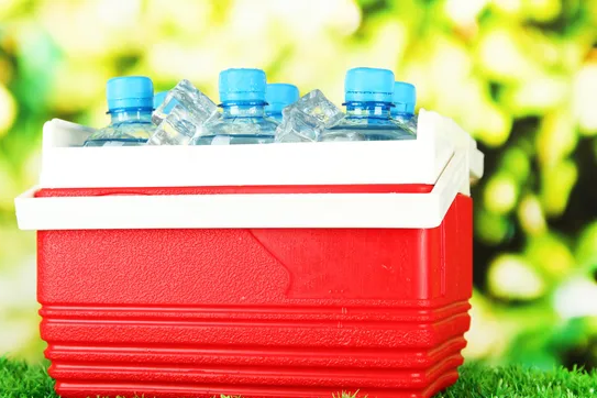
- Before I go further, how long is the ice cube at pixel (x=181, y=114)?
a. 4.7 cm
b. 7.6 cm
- a
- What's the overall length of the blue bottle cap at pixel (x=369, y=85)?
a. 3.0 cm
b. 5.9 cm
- a
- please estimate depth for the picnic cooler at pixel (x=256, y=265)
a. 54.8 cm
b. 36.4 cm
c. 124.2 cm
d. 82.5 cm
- d
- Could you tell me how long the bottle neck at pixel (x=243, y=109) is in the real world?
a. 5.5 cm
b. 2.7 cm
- b
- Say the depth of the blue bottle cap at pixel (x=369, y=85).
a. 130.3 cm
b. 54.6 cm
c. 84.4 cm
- c
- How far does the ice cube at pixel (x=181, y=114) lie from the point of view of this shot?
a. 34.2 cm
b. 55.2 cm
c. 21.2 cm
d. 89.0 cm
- d
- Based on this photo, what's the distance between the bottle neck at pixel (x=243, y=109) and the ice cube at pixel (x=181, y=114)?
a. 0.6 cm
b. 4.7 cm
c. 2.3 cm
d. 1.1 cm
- b
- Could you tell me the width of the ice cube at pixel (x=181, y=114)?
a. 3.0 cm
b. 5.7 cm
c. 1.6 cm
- a
